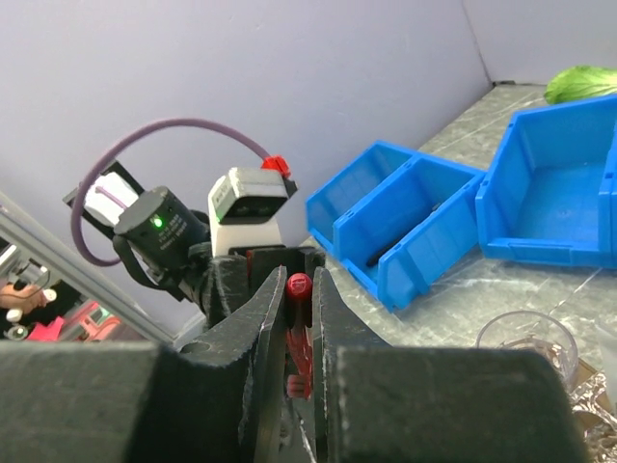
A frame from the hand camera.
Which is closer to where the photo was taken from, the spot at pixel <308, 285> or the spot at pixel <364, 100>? spot at pixel <308, 285>
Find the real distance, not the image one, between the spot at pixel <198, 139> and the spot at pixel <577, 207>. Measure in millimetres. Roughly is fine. 672
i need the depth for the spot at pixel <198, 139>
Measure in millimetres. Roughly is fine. 760
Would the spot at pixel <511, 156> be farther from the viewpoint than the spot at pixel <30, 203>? no
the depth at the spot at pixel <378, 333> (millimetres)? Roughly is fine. 592
